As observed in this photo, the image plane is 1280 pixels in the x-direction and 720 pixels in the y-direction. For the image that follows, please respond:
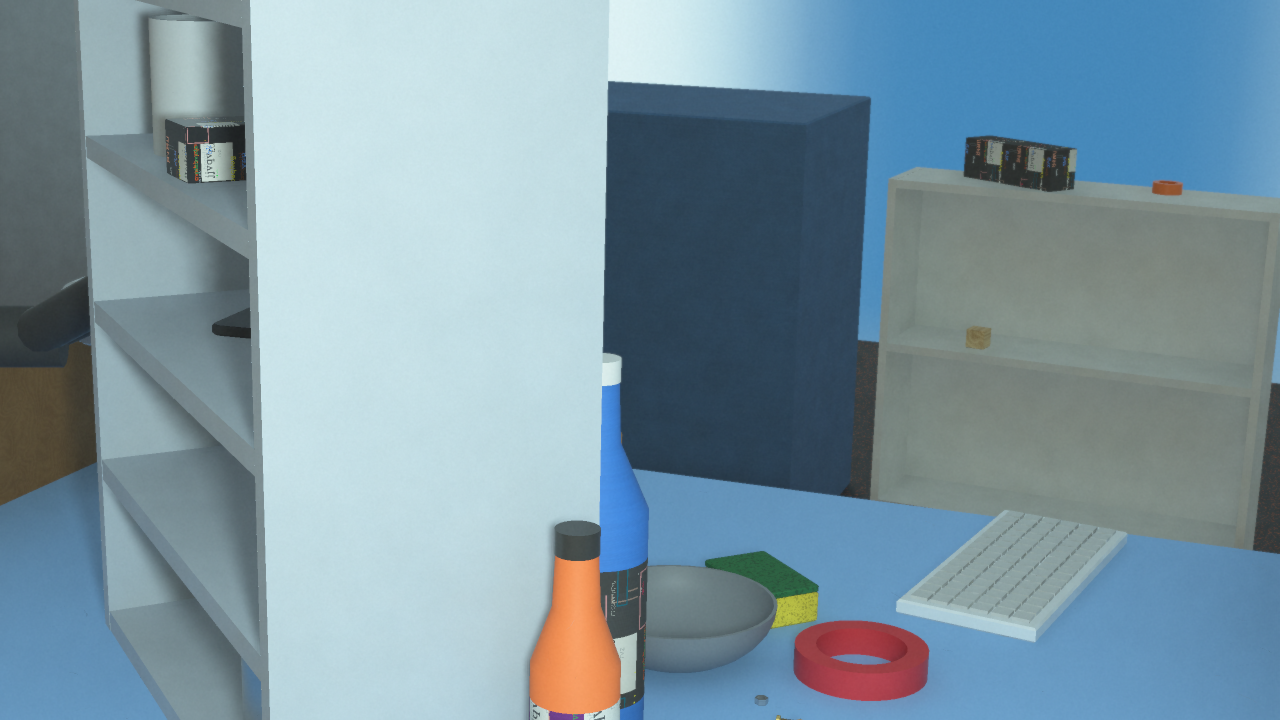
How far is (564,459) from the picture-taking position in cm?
121.5

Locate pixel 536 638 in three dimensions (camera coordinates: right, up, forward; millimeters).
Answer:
(-70, -187, 1236)

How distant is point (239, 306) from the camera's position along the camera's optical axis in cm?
151.2

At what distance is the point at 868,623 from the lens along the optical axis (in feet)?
5.193

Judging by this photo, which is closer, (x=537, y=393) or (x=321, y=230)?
(x=321, y=230)

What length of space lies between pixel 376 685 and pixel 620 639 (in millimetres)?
228

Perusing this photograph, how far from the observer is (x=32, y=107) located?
4.885 m

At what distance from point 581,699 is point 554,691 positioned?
0.71 inches

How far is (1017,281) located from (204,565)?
7.668 ft

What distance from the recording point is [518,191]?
45.44 inches

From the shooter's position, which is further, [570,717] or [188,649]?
[188,649]

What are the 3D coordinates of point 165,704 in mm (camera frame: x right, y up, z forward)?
(-368, -267, 1424)

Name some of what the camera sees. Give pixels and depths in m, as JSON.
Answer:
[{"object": "keyboard", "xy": [1014, 575], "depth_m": 1.724}, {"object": "bowl", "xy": [701, 615], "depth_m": 1.619}]

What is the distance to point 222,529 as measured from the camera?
54.77 inches

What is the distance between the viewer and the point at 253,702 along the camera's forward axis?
135.5 cm

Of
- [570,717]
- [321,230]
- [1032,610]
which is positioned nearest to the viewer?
[321,230]

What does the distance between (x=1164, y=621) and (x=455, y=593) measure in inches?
30.03

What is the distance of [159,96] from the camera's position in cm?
137.1
